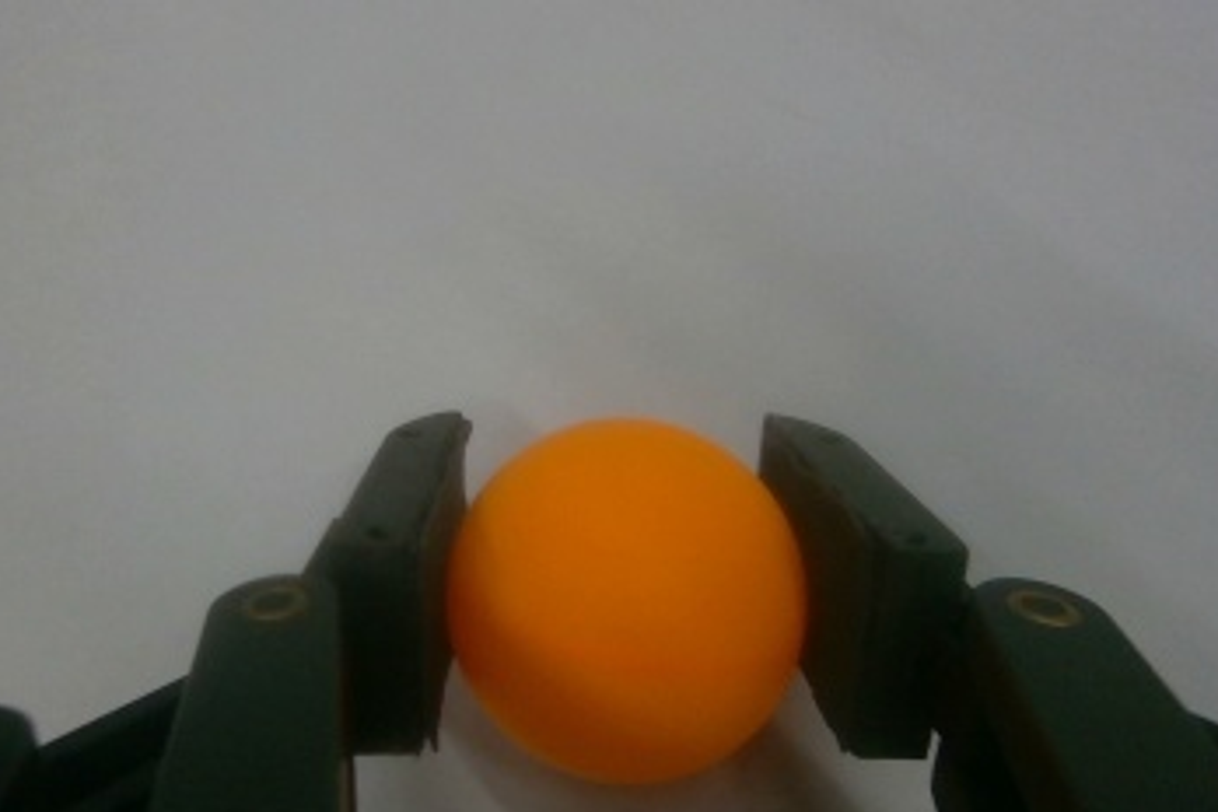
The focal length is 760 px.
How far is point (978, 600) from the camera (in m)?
0.07
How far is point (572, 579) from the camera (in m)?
0.07
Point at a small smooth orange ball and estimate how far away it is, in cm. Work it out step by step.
Location: (628, 607)
Endpoints: (626, 421), (626, 782)
Apparent span = 782 - 421 = 361 px
Physical span: about 3.6 cm
Distance = focal length * physical span / apparent span = 760 * 3.6 / 361 = 7.6 cm
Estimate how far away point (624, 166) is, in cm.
14.7
